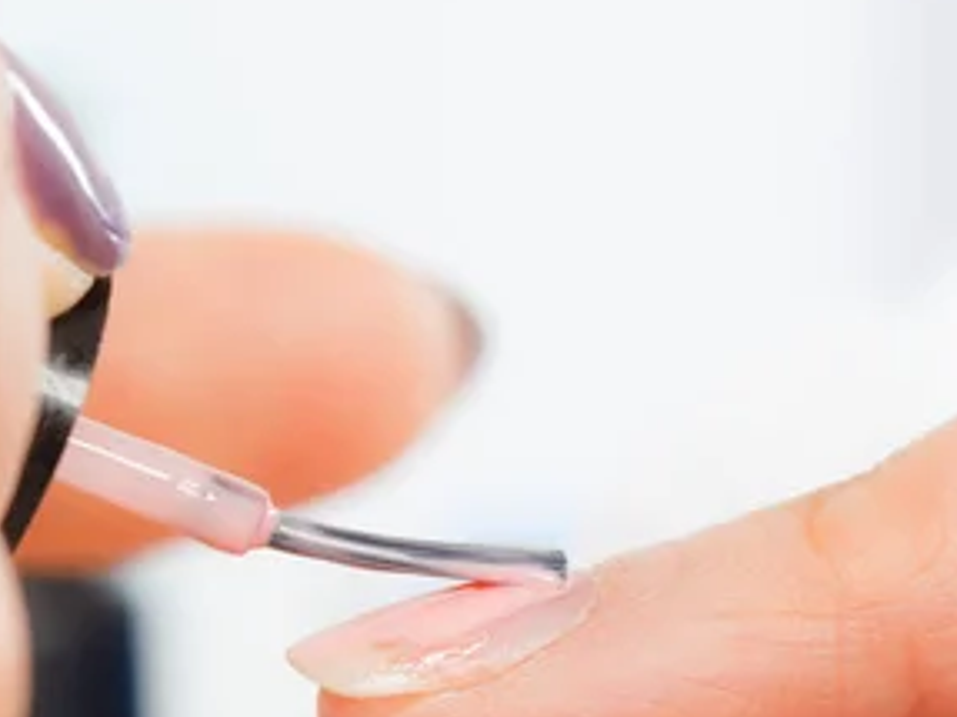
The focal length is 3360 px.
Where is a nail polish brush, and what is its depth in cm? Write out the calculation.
Position in the image: (205, 485)
Edges: (38, 418), (565, 578)
Span in the image = √((565 - 38)² + (578 - 418)²) = 551 px
Actual span ≈ 2.7 cm
Distance = focal length · actual span / span in the image = 3360 · 2.7 / 551 = 16.5 cm
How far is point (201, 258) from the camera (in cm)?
24.3
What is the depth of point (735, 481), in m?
0.22
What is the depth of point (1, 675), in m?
0.13
